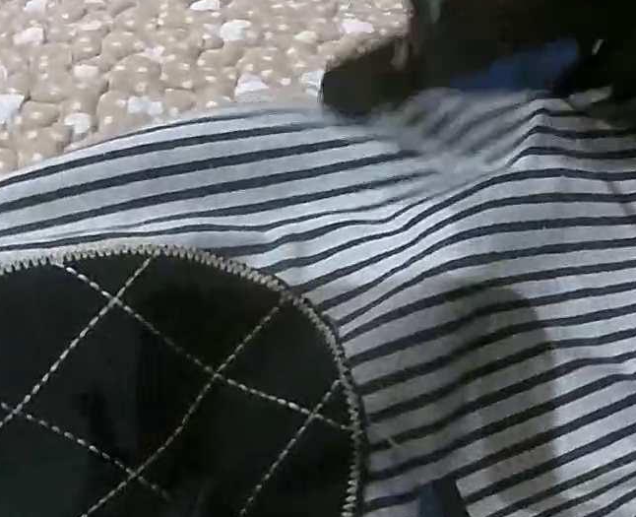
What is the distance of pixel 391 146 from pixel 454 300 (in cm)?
5.5

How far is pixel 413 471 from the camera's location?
118 millimetres

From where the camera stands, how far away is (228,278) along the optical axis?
0.444 ft

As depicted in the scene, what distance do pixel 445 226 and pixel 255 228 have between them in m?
0.049

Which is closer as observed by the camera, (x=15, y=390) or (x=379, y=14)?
(x=15, y=390)

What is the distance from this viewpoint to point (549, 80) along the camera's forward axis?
175 mm

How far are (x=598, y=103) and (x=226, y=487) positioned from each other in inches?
6.41

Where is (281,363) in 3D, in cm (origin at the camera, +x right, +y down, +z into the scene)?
(-0.8, 2.2, 12.7)

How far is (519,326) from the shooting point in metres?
0.140

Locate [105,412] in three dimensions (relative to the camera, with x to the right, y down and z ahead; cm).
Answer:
(-4.3, 3.0, 11.5)

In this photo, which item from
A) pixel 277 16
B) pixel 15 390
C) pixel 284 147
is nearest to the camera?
pixel 15 390

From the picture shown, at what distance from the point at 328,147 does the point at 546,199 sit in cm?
6.3

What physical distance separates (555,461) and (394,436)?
1.49 inches

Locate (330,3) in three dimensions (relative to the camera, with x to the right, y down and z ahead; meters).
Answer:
(0.005, -0.112, 0.249)

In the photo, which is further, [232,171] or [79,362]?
[232,171]

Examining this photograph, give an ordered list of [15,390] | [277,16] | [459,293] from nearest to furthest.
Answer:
[15,390]
[459,293]
[277,16]

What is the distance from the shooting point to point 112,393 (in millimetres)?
117

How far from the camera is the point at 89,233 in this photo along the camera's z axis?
14.2 cm

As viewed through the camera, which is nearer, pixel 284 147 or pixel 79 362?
pixel 79 362

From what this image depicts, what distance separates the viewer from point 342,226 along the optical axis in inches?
6.19

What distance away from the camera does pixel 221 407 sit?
0.120 metres

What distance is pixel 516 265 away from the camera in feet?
0.485

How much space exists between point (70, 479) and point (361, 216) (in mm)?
98
